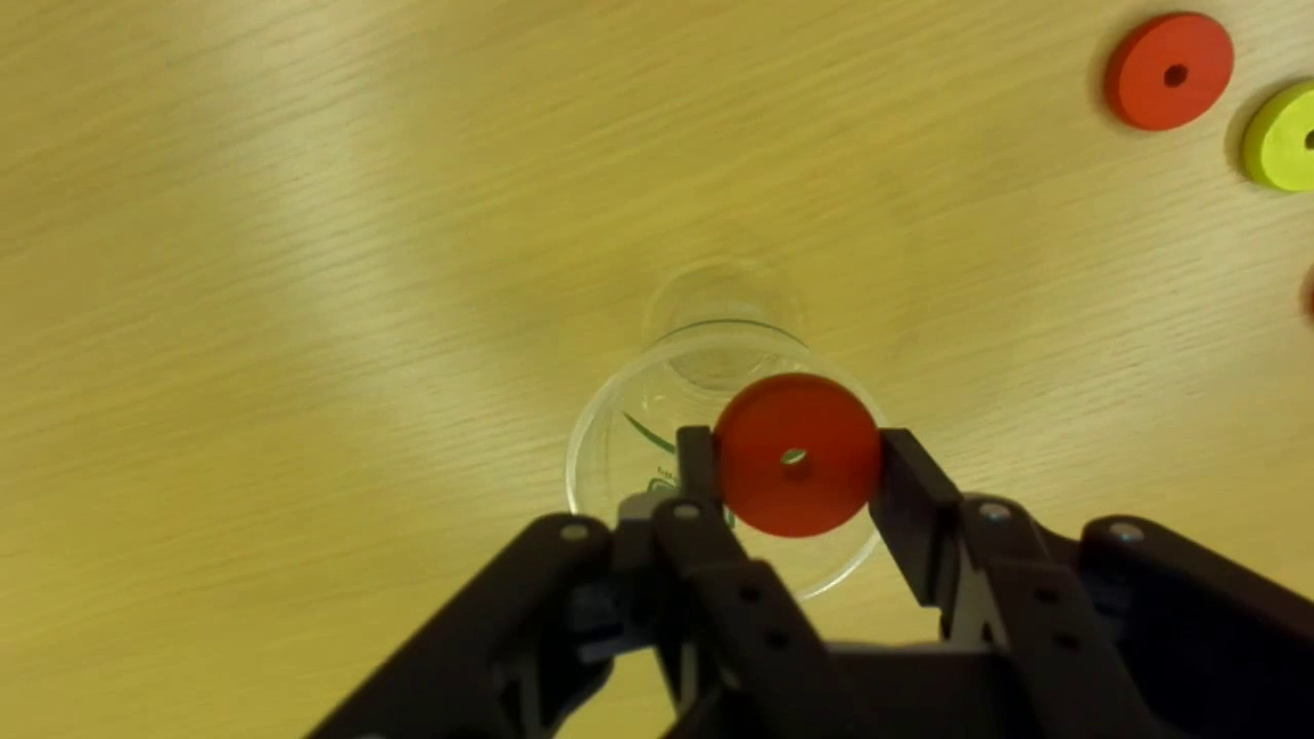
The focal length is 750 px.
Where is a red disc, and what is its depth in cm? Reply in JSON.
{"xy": [812, 494], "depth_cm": 16.3}
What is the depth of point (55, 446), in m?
0.357
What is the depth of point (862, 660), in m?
0.094
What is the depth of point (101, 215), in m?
0.304
